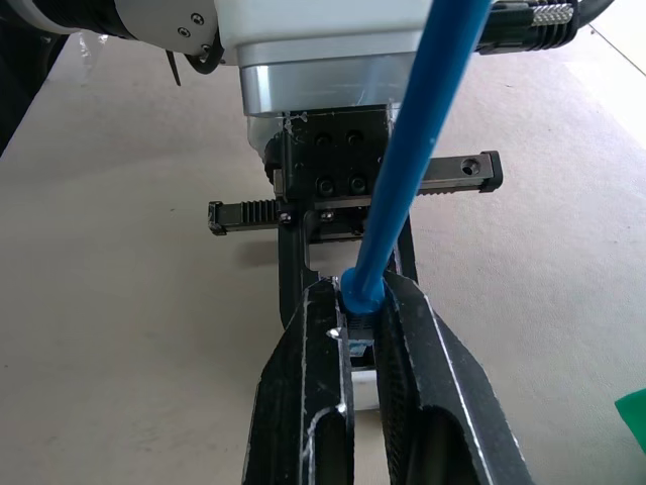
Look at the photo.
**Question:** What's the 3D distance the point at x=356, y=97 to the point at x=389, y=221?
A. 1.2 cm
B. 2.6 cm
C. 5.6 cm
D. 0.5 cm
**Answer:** C. 5.6 cm

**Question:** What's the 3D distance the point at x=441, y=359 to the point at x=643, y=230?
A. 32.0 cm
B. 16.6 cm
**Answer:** B. 16.6 cm

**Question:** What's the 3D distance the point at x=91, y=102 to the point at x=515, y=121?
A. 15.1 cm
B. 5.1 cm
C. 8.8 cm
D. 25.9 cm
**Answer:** D. 25.9 cm

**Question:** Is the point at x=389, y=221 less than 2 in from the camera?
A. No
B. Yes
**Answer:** A. No

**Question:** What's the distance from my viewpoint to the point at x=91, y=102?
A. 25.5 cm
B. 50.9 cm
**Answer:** A. 25.5 cm

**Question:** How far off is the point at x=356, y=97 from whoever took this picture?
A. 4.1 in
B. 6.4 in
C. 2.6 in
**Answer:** A. 4.1 in

